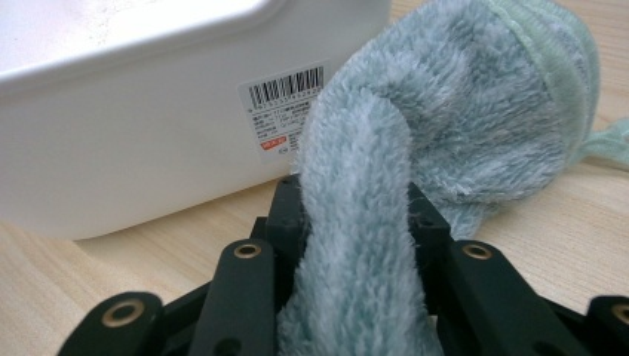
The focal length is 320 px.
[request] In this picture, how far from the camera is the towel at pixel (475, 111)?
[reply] 89mm
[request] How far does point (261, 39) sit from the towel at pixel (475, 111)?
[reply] 60mm
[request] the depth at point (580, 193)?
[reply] 141mm
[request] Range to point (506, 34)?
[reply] 83mm
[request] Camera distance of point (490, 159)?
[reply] 95mm
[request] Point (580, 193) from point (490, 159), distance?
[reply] 81mm
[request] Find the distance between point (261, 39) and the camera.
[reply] 77mm
